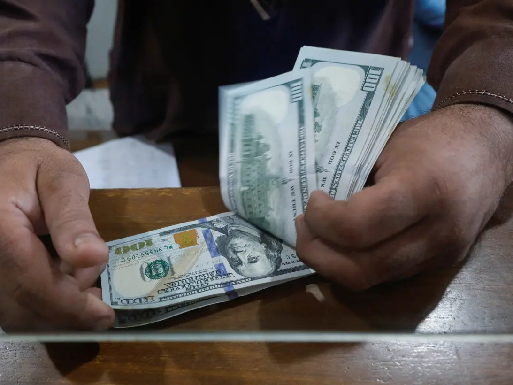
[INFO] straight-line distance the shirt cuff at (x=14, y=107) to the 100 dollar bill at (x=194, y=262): 18.2 cm
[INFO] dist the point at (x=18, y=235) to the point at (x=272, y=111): 21.6 cm
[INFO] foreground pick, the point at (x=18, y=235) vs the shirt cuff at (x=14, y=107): the point at (x=18, y=235)
